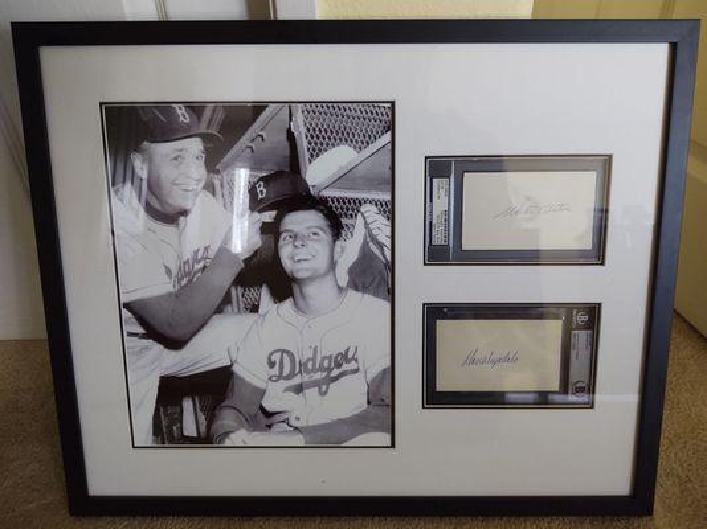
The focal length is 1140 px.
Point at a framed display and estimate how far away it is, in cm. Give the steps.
Location: (331, 253)
Edge pixels: (40, 258), (675, 269)
Size in the image = sqrt((675 - 40)^2 + (269 - 258)^2) = 635 px
Real size ≈ 62.3 cm
Depth = focal length * real size / size in the image = 1140 * 62.3 / 635 = 111.8 cm
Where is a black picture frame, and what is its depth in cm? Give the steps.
Location: (367, 36)
Edge pixels: (39, 247), (674, 247)
Size in the image = 674 - 39 = 635 px
Real size ≈ 61.4 cm
Depth = focal length * real size / size in the image = 1140 * 61.4 / 635 = 110.2 cm
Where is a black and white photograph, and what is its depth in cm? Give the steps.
Location: (253, 271)
Edge pixels: (232, 105), (277, 446)
Size in the image = sqrt((277 - 232)^2 + (446 - 105)^2) = 344 px
Real size ≈ 33.9 cm
Depth = focal length * real size / size in the image = 1140 * 33.9 / 344 = 112.3 cm
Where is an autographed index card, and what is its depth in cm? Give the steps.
Location: (528, 210)
Edge pixels: (462, 213), (595, 206)
Size in the image = sqrt((595 - 462)^2 + (213 - 206)^2) = 133 px
Real size ≈ 12.8 cm
Depth = focal length * real size / size in the image = 1140 * 12.8 / 133 = 109.7 cm
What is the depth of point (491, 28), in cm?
105.1
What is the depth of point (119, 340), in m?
1.141
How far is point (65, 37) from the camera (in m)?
1.069
